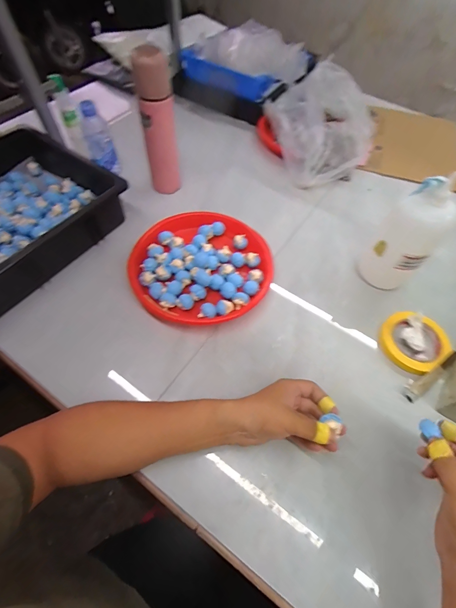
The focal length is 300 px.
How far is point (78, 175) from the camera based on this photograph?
0.645m

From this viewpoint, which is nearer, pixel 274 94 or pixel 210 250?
pixel 210 250

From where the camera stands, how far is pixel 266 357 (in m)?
0.495

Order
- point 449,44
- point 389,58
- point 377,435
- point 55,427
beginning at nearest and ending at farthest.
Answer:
point 55,427 → point 377,435 → point 449,44 → point 389,58

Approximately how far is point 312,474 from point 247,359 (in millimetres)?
183

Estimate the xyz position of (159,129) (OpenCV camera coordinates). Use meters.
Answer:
(-0.127, -0.323, 0.559)

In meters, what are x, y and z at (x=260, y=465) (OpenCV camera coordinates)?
(0.044, 0.219, 0.410)

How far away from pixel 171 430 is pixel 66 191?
519 millimetres

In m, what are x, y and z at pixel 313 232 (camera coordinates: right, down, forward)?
(0.182, -0.153, 0.643)

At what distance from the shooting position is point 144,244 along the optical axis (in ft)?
1.849

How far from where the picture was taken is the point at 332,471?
0.411 metres

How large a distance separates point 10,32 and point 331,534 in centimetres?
90.5

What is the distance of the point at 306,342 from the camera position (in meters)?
0.509

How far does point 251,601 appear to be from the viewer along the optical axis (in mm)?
419

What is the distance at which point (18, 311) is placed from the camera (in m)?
0.514

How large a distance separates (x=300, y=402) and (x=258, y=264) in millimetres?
263

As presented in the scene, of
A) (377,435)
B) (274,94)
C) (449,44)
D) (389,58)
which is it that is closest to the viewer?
(377,435)

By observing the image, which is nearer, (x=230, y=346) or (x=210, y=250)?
(x=230, y=346)

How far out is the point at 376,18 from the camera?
5.099 feet

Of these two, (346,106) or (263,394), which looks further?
(346,106)

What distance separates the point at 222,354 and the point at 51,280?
0.333 m

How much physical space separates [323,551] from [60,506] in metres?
0.909

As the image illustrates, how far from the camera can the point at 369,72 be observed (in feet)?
5.474
